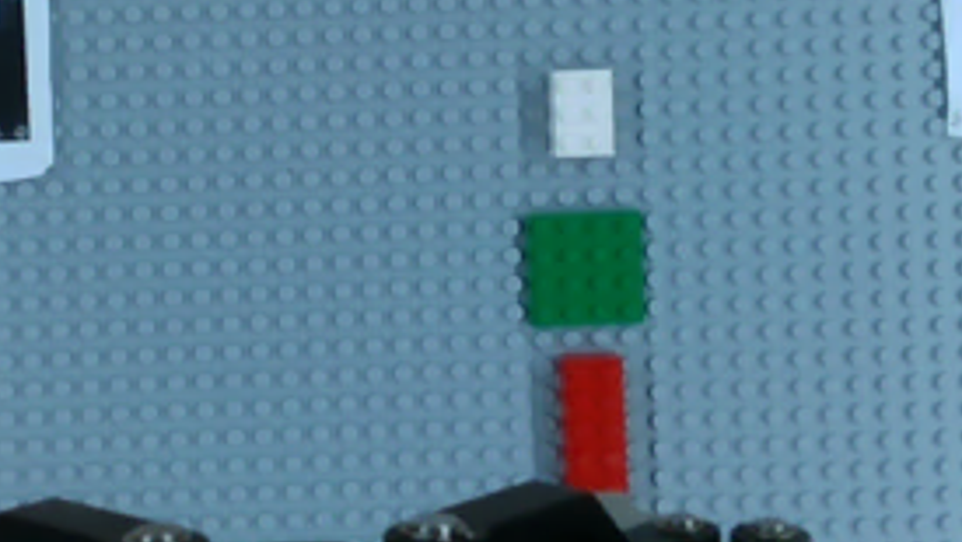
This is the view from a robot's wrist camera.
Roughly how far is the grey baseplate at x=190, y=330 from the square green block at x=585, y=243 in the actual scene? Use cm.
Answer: 11.3 centimetres.
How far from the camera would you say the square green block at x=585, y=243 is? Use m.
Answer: 0.442 metres.
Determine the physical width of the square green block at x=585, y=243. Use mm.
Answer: 33 millimetres.
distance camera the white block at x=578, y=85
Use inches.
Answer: 17.1 inches.
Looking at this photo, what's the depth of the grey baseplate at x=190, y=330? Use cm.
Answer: 44.3 centimetres.
